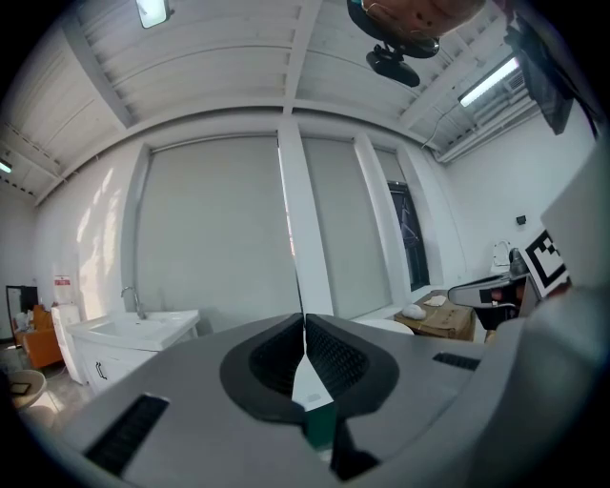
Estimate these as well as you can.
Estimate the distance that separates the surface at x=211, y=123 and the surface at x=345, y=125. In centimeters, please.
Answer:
155.4 cm or so.
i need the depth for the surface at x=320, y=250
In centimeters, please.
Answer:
Roughly 118.6 cm.
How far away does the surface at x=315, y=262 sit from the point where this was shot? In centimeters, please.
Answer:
It's 116.0 cm away.
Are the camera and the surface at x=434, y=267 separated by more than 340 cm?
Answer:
No.
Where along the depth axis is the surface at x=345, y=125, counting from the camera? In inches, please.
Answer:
The depth is 58.0 in.
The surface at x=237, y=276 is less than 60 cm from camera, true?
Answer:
No.
